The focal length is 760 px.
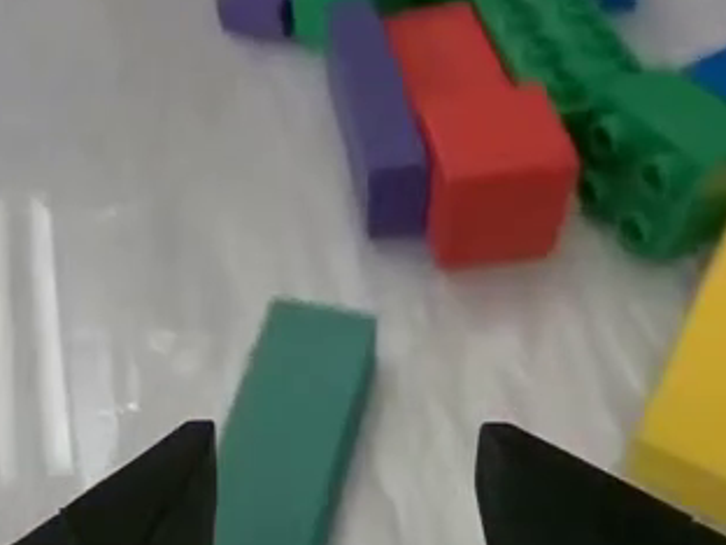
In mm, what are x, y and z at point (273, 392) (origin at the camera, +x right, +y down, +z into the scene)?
(-18, 24, 150)

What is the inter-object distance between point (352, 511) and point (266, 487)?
0.89 inches

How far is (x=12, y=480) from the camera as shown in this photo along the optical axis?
0.496 feet

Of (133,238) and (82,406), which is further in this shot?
(133,238)

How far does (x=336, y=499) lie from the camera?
148mm

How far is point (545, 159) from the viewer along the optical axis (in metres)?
0.174

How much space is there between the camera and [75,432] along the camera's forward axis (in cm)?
16.0

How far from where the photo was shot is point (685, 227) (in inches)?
7.23

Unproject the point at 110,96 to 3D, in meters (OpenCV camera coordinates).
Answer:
(-0.082, -0.057, 0.240)

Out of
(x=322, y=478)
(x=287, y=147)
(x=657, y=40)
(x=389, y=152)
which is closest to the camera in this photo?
(x=322, y=478)

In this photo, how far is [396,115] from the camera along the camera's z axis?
0.192 metres

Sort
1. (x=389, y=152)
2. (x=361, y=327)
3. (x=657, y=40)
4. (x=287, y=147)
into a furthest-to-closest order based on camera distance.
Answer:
(x=657, y=40), (x=287, y=147), (x=389, y=152), (x=361, y=327)

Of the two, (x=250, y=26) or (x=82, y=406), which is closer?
(x=82, y=406)

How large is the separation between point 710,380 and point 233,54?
17.6 centimetres

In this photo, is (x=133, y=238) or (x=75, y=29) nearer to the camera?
(x=133, y=238)

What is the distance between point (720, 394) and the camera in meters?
0.151

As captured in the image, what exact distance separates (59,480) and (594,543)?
118mm

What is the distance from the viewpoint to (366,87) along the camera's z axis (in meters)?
0.201

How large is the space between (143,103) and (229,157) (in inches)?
1.59

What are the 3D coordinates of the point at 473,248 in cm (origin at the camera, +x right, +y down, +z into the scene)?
(2.6, -0.5, 18.8)

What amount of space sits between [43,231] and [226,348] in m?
0.068

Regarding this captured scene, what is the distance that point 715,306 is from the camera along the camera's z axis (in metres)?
0.164

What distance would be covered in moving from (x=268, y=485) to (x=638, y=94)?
12.2 centimetres
